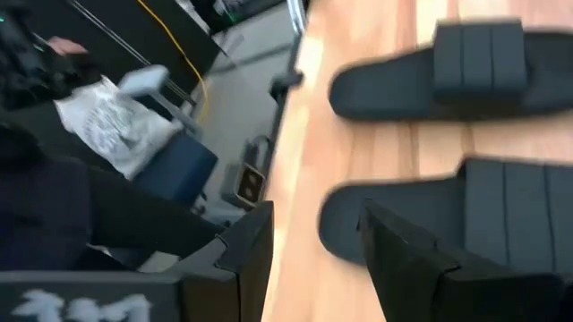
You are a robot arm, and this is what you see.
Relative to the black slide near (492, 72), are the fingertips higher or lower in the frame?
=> Lower.
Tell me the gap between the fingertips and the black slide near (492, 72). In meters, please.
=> 0.218 meters.
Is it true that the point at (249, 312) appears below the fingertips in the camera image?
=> Yes.
